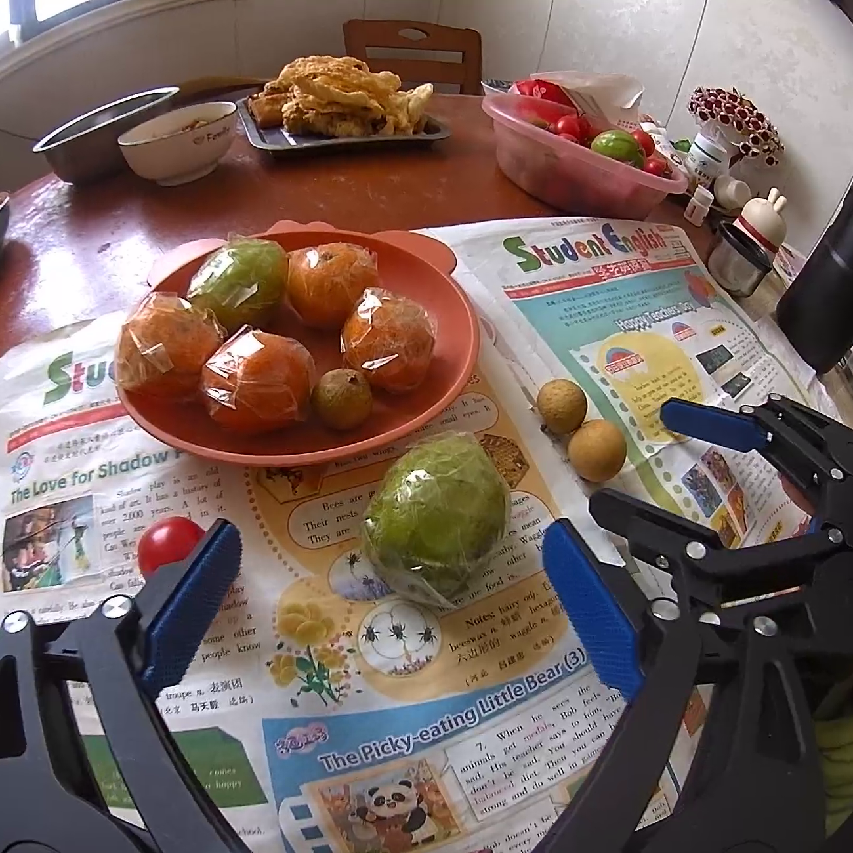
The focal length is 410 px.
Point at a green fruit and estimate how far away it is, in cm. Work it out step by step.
Pixel: (434, 519)
Edges: (383, 480), (491, 550)
Apparent size = √((491 - 383)² + (550 - 480)²) = 129 px
Actual size ≈ 3.7 cm
Distance from the camera = focal length × actual size / apparent size = 410 × 3.7 / 129 = 11.8 cm
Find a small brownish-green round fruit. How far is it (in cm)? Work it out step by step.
Pixel: (342, 399)
Edges: (342, 369), (342, 430)
Apparent size = 430 - 369 = 61 px
Actual size ≈ 2.3 cm
Distance from the camera = focal length × actual size / apparent size = 410 × 2.3 / 61 = 15.5 cm
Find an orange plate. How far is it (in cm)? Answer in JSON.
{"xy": [443, 315], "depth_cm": 17.8}
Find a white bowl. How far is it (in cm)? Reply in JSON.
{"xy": [177, 142], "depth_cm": 23.2}
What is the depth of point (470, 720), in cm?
10.7
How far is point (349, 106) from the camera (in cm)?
31.5
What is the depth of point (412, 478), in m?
0.114
